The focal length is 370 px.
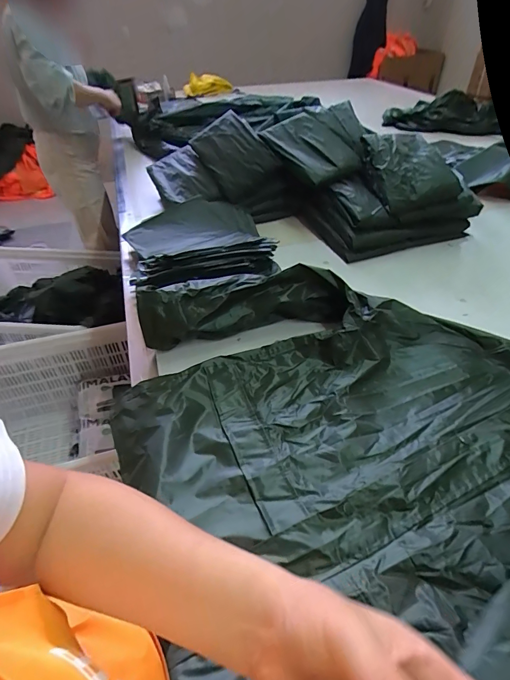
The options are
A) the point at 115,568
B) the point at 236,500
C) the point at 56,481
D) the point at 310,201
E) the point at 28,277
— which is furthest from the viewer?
the point at 28,277

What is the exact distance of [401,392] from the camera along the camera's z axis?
636 millimetres

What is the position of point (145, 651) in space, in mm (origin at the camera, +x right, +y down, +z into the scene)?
(-102, 289, 343)

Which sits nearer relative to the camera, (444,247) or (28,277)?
(444,247)

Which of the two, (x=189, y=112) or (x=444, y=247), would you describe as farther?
(x=189, y=112)

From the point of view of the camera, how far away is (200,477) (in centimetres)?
52.4

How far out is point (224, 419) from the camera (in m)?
0.599

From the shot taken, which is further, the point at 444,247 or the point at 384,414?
the point at 444,247

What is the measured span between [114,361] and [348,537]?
124.9cm

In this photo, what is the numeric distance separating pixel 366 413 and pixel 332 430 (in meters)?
0.066

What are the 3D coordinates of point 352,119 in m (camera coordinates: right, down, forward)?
(0.318, -0.723, 1.208)

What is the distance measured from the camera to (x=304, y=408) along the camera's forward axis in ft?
1.982

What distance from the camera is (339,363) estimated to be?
2.232ft

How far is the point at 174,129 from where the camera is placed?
187.5 centimetres

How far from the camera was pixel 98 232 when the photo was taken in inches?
68.77

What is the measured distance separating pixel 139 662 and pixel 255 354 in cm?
46.1

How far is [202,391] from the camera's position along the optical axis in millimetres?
631

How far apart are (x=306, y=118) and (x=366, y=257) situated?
562mm

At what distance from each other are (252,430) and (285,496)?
112 mm

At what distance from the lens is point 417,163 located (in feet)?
3.228

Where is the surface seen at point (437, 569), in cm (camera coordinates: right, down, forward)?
(21.2, 26.6, 42.9)

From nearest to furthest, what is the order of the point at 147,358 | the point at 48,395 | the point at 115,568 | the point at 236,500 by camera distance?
1. the point at 115,568
2. the point at 236,500
3. the point at 147,358
4. the point at 48,395

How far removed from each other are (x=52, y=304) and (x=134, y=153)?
0.831m
